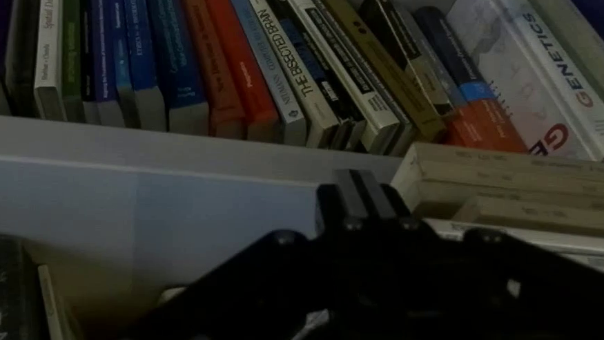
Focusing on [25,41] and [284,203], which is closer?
[284,203]

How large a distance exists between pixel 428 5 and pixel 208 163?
1.644 ft

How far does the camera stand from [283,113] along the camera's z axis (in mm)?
452

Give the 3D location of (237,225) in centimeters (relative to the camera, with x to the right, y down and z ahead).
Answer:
(-3.6, 3.1, 26.2)

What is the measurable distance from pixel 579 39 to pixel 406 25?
0.18m

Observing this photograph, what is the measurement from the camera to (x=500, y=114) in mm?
538

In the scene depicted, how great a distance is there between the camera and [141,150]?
217 millimetres

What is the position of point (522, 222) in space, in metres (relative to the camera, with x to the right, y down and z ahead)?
(0.090, 0.021, 0.203)

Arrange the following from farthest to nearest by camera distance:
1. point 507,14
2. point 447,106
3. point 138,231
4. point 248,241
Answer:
point 507,14, point 447,106, point 248,241, point 138,231

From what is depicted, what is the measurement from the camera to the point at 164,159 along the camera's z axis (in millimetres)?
218

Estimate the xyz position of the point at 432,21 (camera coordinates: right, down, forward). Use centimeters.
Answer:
(16.6, -19.0, 61.1)

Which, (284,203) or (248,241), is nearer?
(284,203)

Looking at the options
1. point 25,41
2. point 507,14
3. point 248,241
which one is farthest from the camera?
point 507,14

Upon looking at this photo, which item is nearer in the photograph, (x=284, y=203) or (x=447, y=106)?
(x=284, y=203)

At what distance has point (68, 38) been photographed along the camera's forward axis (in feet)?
1.38

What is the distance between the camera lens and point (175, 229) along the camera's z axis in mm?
260

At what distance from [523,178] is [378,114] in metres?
0.25

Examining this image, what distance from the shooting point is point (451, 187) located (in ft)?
0.69

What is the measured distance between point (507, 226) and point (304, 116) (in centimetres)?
29.0

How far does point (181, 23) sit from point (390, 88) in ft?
0.75

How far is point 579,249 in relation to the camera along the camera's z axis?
0.19 meters

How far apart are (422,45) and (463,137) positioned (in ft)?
0.45

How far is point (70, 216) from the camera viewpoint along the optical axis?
0.780 ft
